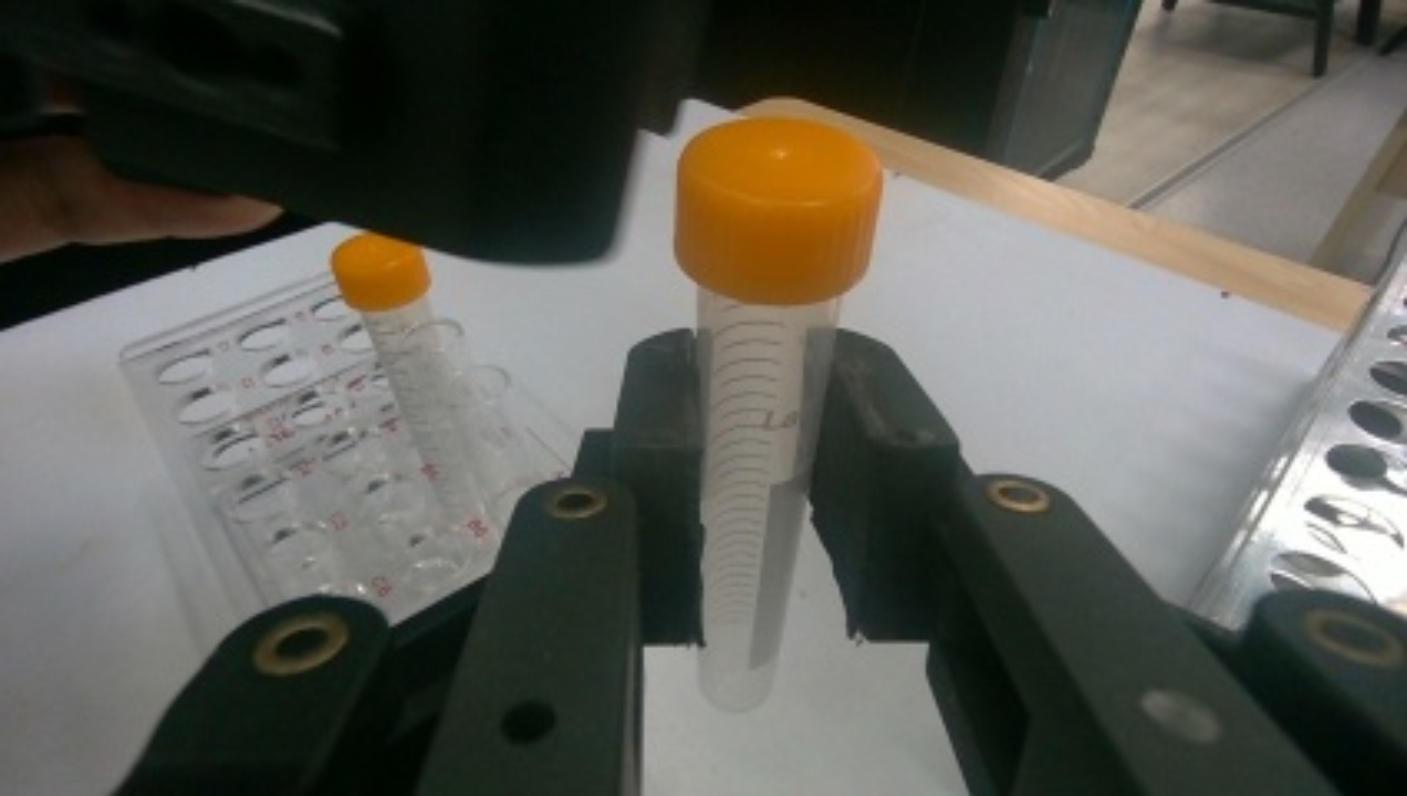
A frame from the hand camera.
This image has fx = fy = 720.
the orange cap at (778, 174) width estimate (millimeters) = 19
